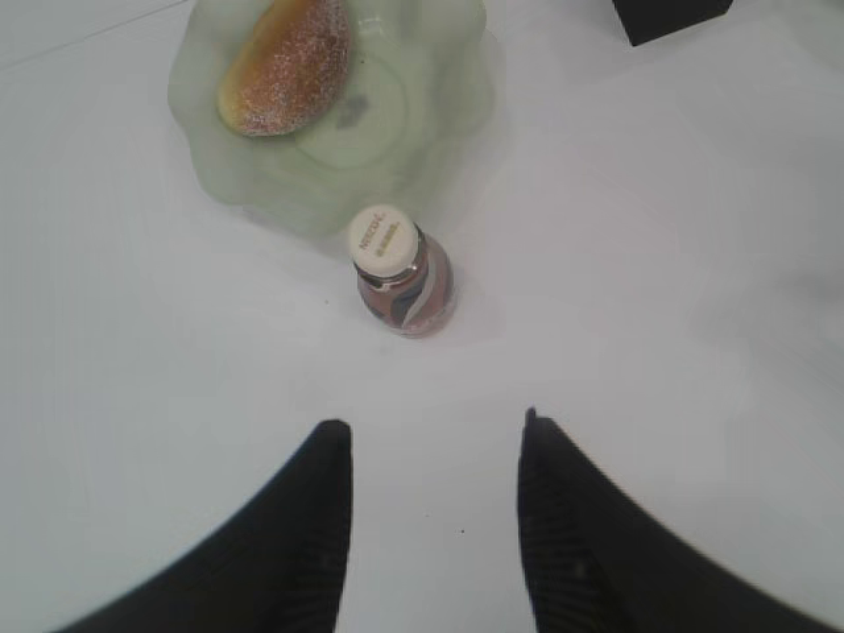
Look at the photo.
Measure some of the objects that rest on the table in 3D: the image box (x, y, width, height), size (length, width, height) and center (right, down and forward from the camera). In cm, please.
- small glass jar: [348, 204, 107, 134]; [4.6, 4.4, 16.6]; [-0.5, -1.4, 37.0] cm

